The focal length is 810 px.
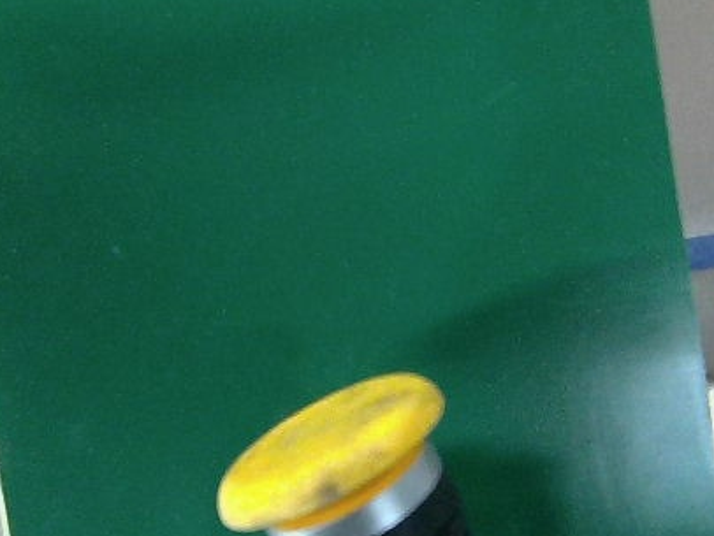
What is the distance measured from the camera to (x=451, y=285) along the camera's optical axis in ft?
0.55

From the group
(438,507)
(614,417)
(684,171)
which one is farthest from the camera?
(684,171)

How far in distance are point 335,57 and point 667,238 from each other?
7.9cm

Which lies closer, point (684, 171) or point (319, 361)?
point (319, 361)

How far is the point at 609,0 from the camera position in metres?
0.17

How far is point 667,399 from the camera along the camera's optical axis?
167mm

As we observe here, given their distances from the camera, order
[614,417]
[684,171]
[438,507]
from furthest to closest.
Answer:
1. [684,171]
2. [614,417]
3. [438,507]

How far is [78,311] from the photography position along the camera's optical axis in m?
0.17

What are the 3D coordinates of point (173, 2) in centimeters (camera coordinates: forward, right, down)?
(17.1, -3.8, -5.5)

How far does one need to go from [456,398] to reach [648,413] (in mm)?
40

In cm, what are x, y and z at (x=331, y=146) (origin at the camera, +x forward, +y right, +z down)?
(17.0, -0.5, -2.5)

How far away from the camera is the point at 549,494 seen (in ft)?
0.55

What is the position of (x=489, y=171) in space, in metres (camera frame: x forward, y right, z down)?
(0.169, 0.028, -0.020)

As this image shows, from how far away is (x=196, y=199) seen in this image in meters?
0.17

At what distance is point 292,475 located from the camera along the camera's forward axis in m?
0.13

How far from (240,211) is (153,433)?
0.05 meters

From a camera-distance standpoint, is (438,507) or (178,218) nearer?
(438,507)

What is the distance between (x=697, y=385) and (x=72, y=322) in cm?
13.0

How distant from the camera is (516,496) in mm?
167

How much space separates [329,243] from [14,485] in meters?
0.08

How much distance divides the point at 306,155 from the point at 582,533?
9.8cm

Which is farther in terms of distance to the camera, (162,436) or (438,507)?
(162,436)

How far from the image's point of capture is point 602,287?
16.8 cm
